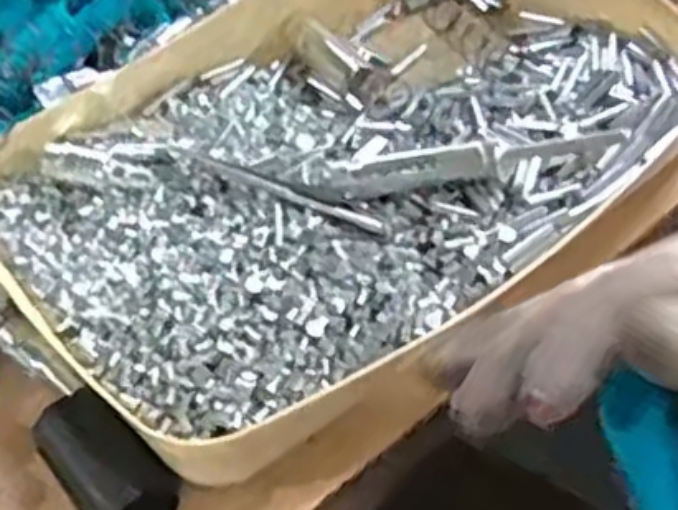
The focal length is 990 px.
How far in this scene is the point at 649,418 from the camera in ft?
0.899

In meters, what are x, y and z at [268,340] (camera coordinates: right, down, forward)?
(-0.029, 0.035, 0.406)

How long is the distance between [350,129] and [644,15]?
0.534ft

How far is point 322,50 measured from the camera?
21.13 inches

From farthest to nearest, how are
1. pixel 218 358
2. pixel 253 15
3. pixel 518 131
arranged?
1. pixel 253 15
2. pixel 518 131
3. pixel 218 358

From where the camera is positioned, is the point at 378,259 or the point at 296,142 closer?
the point at 378,259

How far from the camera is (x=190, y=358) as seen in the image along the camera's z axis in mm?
402

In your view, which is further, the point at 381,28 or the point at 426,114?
the point at 381,28

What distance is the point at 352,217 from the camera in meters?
0.440

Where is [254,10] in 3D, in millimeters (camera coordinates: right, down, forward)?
(-45, -132, 545)

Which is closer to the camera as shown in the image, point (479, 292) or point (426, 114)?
point (479, 292)

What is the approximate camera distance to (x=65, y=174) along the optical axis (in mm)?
493

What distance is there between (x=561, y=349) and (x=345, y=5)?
0.356 metres

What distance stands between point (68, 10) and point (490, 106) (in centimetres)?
23.3

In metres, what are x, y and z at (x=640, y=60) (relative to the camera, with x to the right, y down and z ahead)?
(0.151, -0.097, 0.490)

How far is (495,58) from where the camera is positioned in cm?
53.0

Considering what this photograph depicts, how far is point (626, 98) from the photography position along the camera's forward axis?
480 mm

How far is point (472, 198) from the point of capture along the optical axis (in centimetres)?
44.5

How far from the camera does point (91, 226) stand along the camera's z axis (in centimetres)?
48.3

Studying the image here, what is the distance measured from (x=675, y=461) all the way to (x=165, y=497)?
0.213 meters

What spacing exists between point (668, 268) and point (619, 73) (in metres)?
0.237

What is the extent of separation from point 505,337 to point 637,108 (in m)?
0.226

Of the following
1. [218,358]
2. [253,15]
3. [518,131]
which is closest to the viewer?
[218,358]
